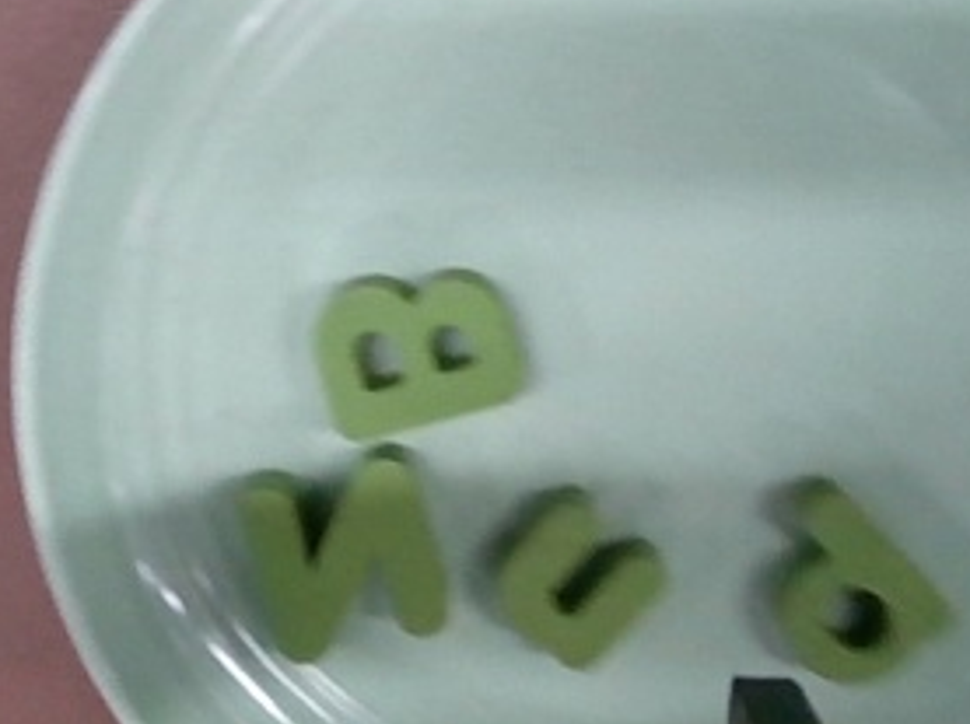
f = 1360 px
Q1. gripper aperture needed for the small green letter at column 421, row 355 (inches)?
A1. 0.9 inches

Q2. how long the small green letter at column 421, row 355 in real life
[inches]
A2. 1.3 inches

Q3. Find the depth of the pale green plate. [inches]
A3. 8.5 inches

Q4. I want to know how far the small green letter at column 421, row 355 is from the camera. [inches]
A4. 8.6 inches

